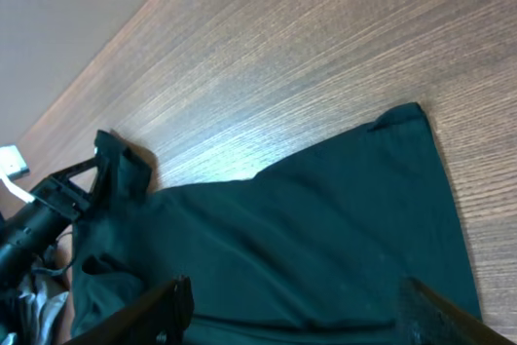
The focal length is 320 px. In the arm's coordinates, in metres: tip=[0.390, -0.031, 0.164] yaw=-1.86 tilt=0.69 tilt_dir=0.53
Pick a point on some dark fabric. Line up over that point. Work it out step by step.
Dark fabric: pixel (294, 243)
Where the gripper would land: (411, 224)
Offset right in the picture ≈ -0.107 m
Offset up in the picture ≈ -0.025 m
Picture right, in the arm's axes = (cos(yaw), sin(yaw)) = (cos(-1.86), sin(-1.86)) = (-0.285, -0.958)
Picture up, in the arm's axes = (-sin(yaw), cos(yaw)) = (0.958, -0.285)
Move = offset right * picture right + offset up * picture up = -0.107 * (-0.285, -0.958) + (-0.025) * (0.958, -0.285) = (0.007, 0.110) m
New position = tip + move = (0.390, -0.031) + (0.007, 0.110) = (0.397, 0.079) m
Length of the move = sqrt(0.007^2 + 0.110^2) = 0.110 m
Lined up already (within 0.02 m)? 0.110 >= 0.02, so no
